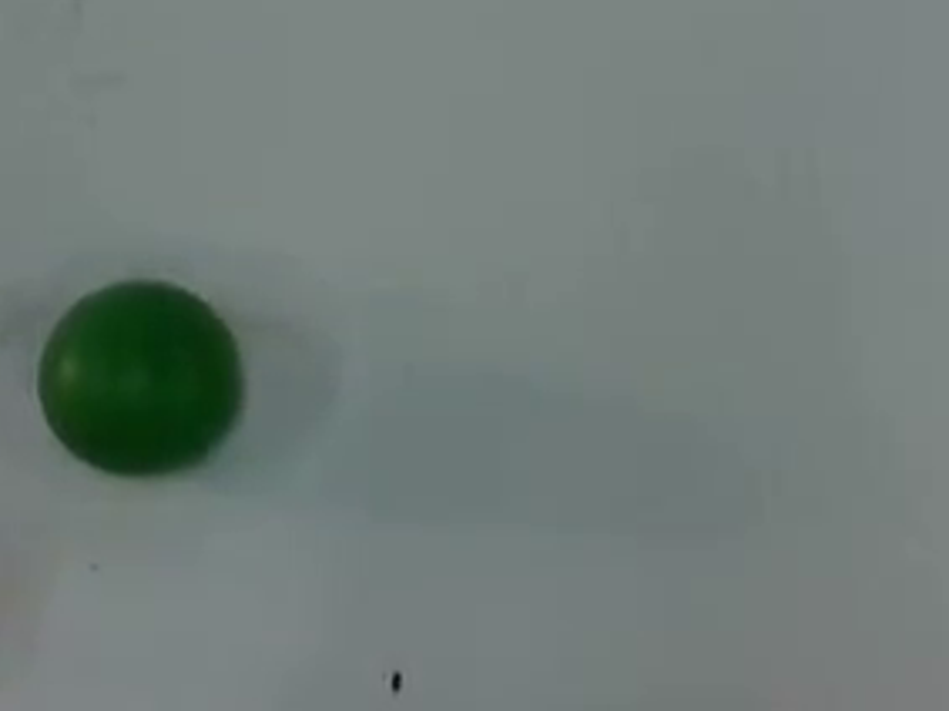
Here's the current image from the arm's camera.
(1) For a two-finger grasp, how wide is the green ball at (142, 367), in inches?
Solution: 1.7 inches
